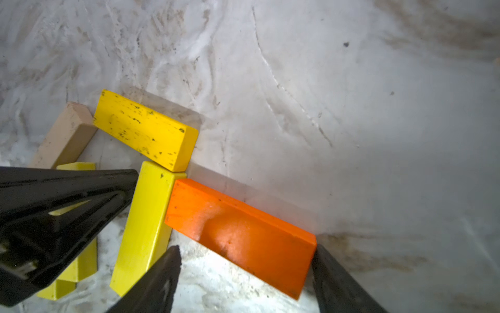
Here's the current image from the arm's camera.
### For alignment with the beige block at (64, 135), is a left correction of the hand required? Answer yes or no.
yes

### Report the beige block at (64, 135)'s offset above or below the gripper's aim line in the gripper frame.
3 centimeters up

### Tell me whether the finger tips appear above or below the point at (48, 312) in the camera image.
above

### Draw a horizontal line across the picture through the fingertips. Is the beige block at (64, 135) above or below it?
above

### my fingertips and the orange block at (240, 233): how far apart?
1 centimeter

